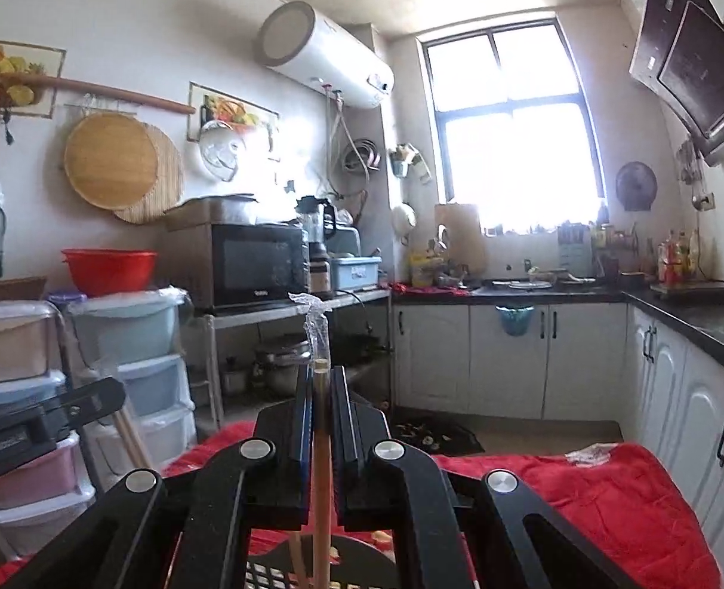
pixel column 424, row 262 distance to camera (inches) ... 91.0
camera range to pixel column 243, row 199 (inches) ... 43.8
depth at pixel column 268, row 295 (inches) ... 46.5
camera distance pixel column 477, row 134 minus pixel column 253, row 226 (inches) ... 45.6
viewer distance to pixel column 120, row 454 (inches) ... 29.3
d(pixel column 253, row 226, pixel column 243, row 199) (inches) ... 3.7
